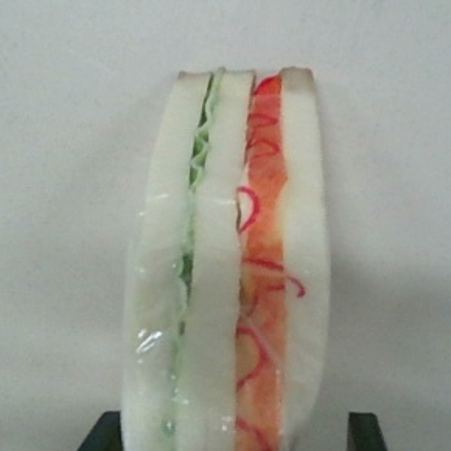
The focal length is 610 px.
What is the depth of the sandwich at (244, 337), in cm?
14.2
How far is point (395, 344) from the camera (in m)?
0.23
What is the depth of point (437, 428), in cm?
23.7
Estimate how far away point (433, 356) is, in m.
0.23
